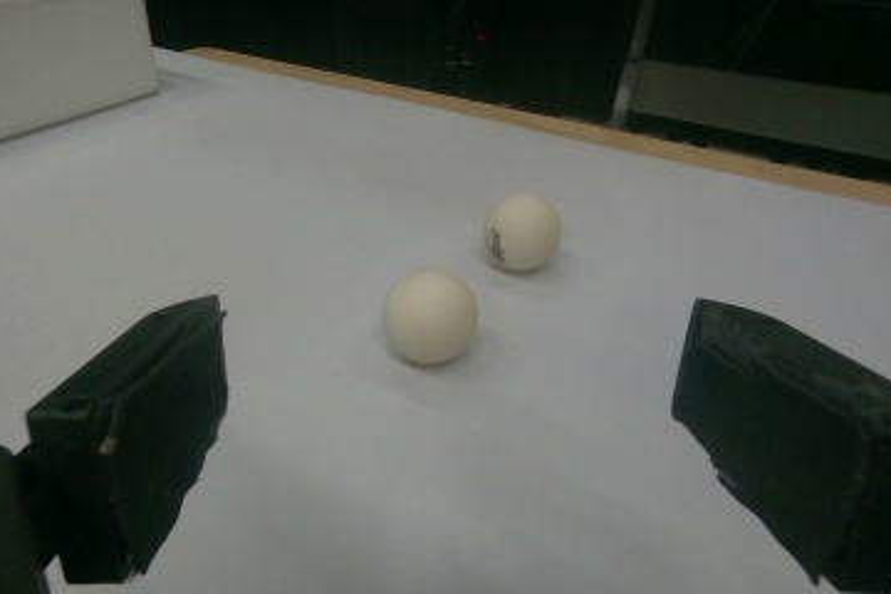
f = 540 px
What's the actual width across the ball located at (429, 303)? About 0.038 m
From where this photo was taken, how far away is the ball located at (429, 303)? About 0.217 m
